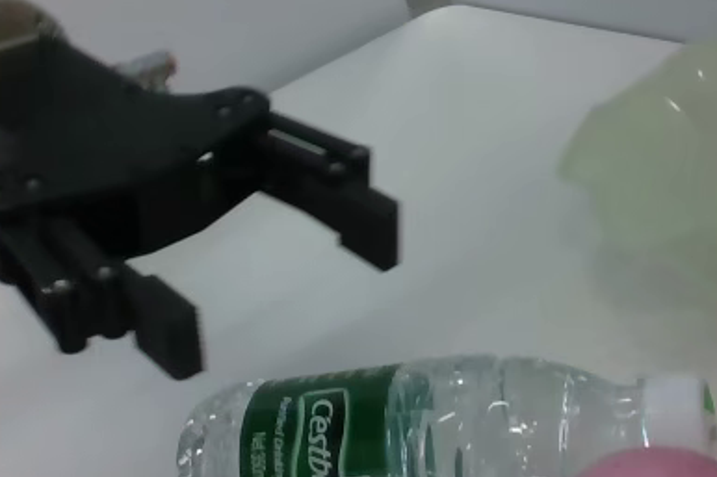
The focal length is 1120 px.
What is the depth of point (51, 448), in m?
0.537
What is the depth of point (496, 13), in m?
0.881
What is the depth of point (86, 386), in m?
0.578
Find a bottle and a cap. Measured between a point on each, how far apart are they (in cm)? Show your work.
Bottle: at (446, 451), depth: about 35.8 cm
Cap: at (678, 401), depth: about 34.5 cm
Difference across the image: about 7.2 cm
Depth difference = 35.8 - 34.5 = 1.3 cm
Total distance = sqrt(difference across the image^2 + depth difference^2) = sqrt(7.2^2 + 1.3^2) = 7.3 cm
